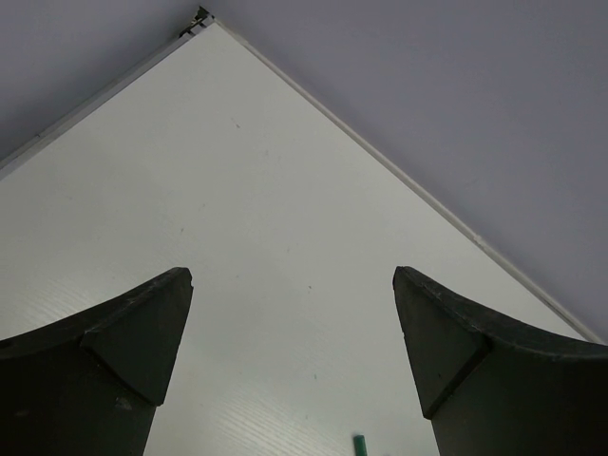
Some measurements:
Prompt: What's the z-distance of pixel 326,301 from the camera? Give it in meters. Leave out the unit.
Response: 0.476

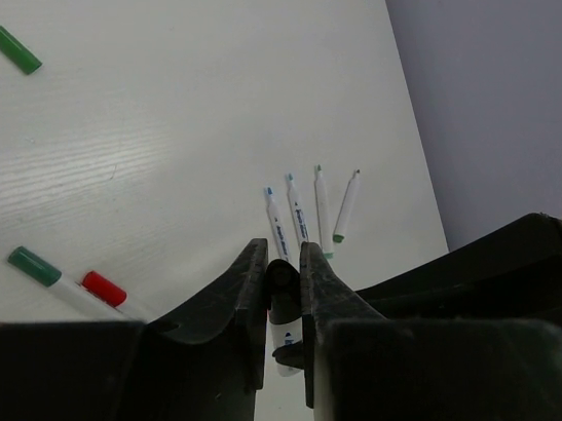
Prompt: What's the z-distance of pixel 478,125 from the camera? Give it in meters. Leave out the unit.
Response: 0.680

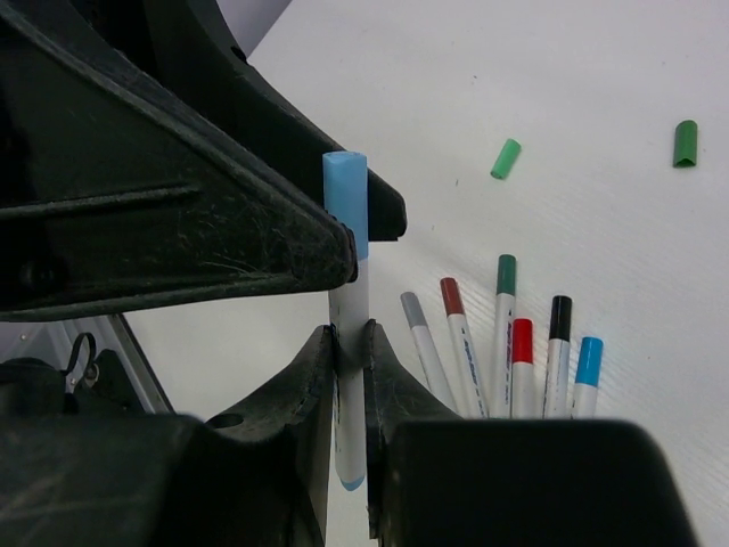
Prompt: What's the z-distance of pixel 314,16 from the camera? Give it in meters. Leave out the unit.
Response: 0.552

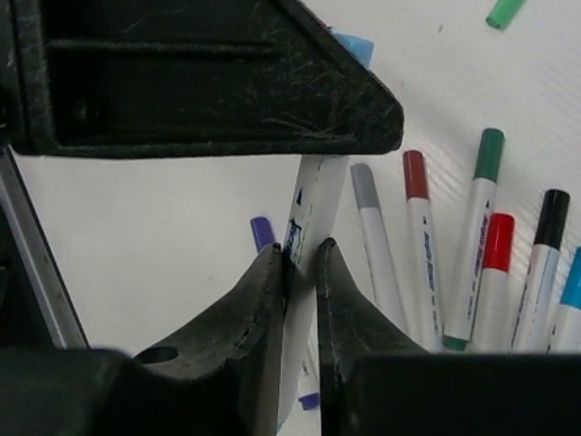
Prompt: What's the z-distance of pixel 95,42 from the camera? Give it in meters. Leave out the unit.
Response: 0.108

